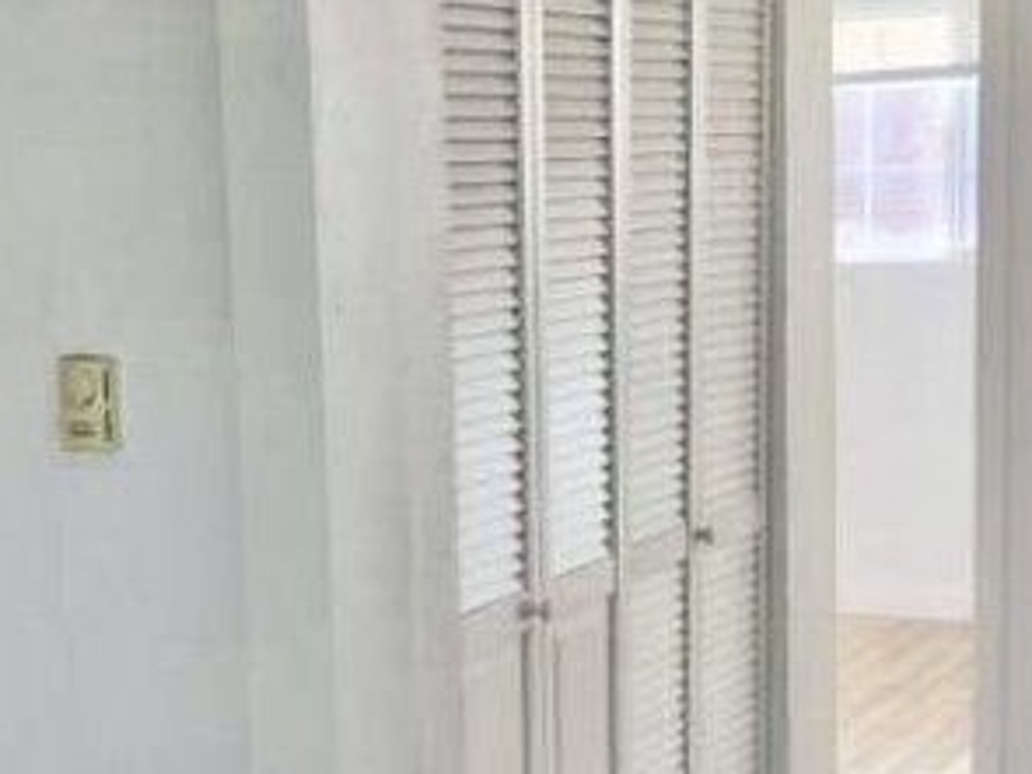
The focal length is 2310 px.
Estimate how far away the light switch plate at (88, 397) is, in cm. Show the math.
Edge pixels: (86, 353), (88, 453)
True span ≈ 11.9 cm
Span in the image = sqrt((88 - 86)^2 + (453 - 353)^2) = 100 px
Depth = focal length * true span / span in the image = 2310 * 11.9 / 100 = 274.9 cm
